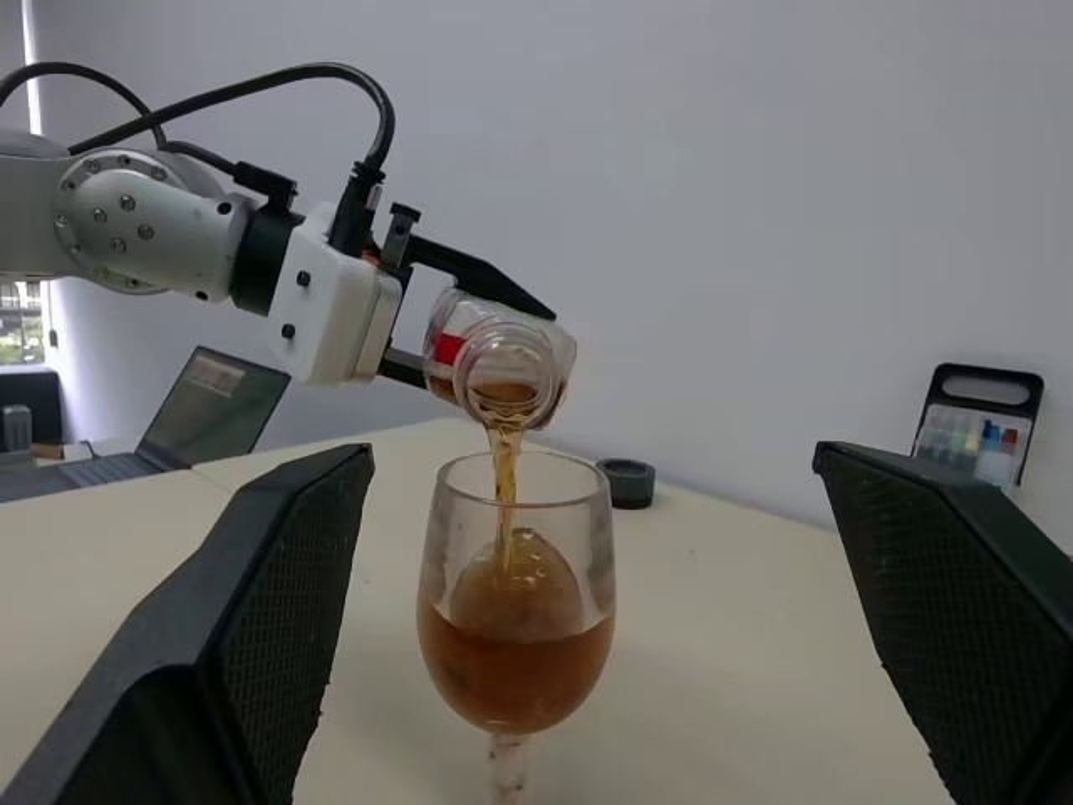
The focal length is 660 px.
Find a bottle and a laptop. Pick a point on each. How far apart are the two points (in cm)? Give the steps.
Bottle: at (497, 361), depth ~ 23.2 cm
Laptop: at (222, 401), depth ~ 92.4 cm
Offset in the image plane ~ 42.0 cm
Depth offset = 92.4 - 23.2 = 69.2 cm
Straight-line distance = sqrt(offset in the image plane**2 + depth offset**2) = sqrt(42.0**2 + 69.2**2) = 80.9 cm
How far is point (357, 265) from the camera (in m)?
0.21
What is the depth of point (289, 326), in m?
0.23
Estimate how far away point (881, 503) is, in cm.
8.5
